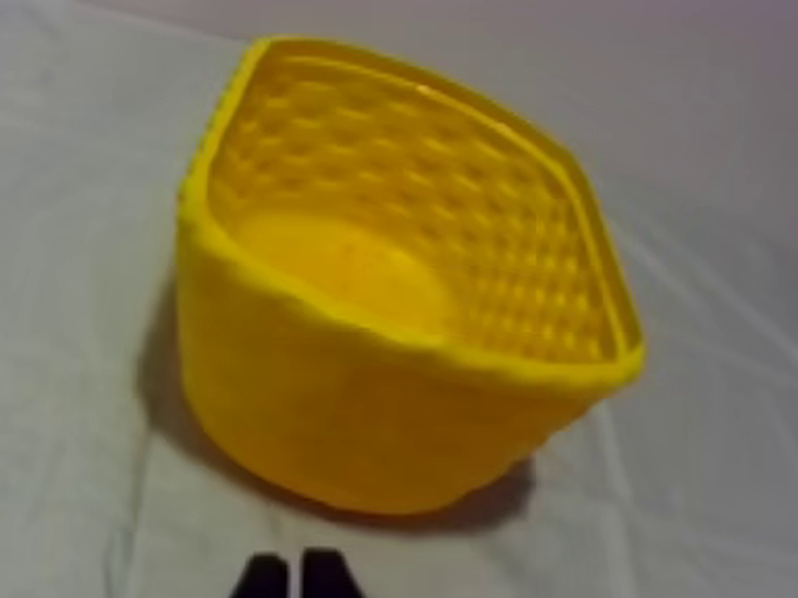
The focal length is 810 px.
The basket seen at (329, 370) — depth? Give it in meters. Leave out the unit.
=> 0.255
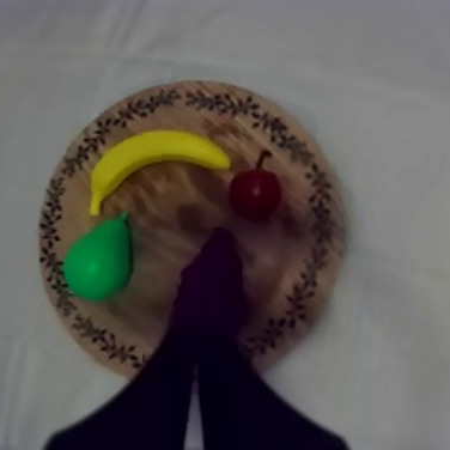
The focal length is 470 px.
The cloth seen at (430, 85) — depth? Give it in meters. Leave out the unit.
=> 0.432
